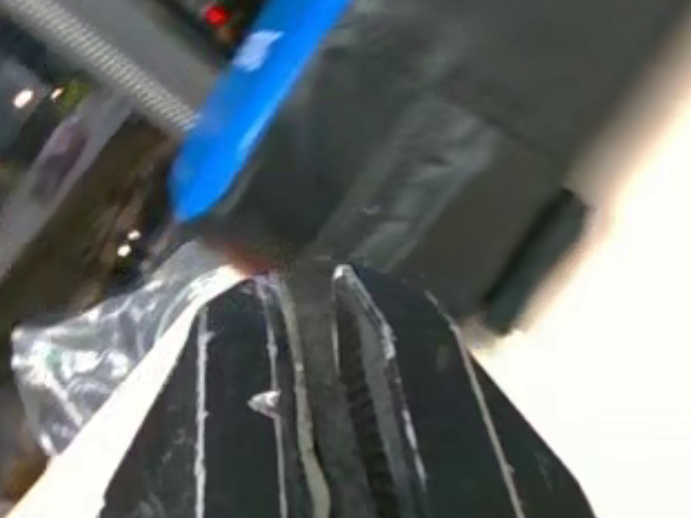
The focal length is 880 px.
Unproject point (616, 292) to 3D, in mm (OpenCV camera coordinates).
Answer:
(87, 10, 302)

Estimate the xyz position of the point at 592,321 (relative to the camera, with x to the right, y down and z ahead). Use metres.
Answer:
(0.079, 0.020, 0.303)

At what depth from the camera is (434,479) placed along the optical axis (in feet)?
0.210

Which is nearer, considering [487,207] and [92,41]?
[487,207]

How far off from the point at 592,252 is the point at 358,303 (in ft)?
0.841

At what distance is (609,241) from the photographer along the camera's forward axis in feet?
1.044

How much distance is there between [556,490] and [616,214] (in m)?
0.266

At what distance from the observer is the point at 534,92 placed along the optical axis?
0.287 meters

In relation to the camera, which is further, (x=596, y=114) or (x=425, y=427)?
(x=596, y=114)

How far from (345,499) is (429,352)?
1.4 cm

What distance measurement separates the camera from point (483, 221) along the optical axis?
0.975 feet

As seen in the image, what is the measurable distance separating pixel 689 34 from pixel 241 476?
0.910 feet

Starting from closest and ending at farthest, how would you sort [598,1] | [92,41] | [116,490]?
1. [116,490]
2. [598,1]
3. [92,41]

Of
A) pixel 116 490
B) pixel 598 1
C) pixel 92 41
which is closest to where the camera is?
pixel 116 490

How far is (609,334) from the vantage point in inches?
11.58

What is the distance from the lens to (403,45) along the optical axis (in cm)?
27.5

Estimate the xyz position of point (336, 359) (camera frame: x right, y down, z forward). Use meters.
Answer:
(-0.001, 0.009, 0.080)

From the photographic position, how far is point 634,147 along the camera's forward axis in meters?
0.316

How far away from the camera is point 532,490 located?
66 mm

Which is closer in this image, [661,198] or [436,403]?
[436,403]

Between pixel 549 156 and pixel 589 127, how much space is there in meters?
0.016

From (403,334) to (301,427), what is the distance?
13 mm

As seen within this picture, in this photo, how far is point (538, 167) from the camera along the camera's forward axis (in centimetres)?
29.5
